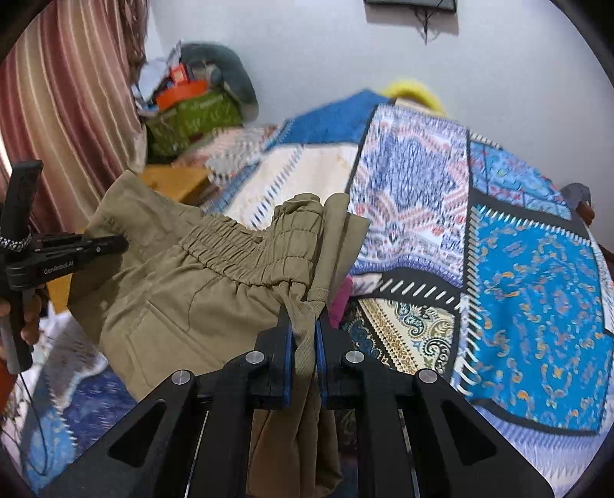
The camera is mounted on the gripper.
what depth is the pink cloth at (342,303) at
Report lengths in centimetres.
Roughly 19.6 cm
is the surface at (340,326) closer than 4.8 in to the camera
No
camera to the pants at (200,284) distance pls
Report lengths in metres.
Roughly 0.157 m
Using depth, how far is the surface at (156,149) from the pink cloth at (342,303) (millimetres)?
Roughly 1550 mm
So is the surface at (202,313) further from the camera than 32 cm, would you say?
No
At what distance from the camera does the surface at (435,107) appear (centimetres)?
Roughly 80.5 cm
